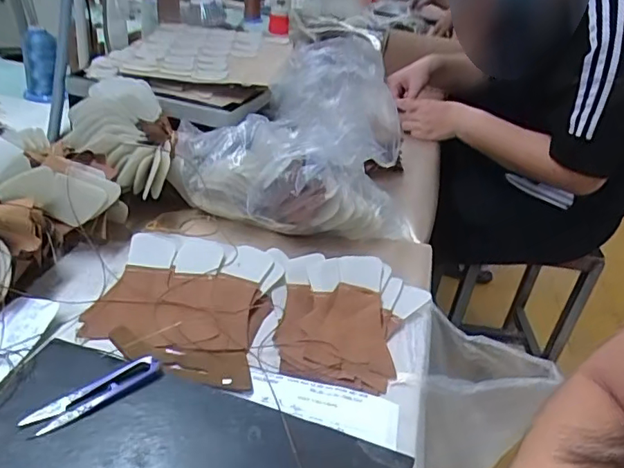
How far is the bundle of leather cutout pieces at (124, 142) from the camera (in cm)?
66.9
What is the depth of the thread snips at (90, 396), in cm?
39.7
